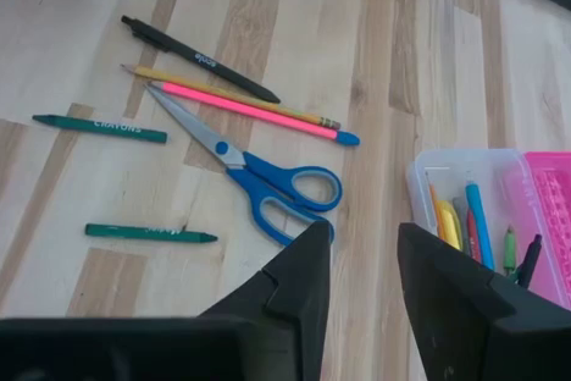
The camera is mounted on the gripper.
How does the arm need to move the fingertips, in the gripper frame, to reach the yellow pencil at (144, 72)? In centimeters, please. Positive means left and down and forward.

+15.8, -1.6, +22.8

How far do the fingertips need to slide left or right to match up with the black pen at (154, 37)? In centimeters, please. Positive means left.

+15.5

How far does the green crayon at (122, 130) sit from the gripper fingertips? In centimeters, please.

25.3

Relative to the gripper, how far over to the left or right is the scissors? In centimeters, please. Positive means left.

+6.1

How far apart are the jaw tips and the pink pencil at (344, 137)? In centimeters, please.

26.3

Range to the scissors? In centimeters, please.

32.4

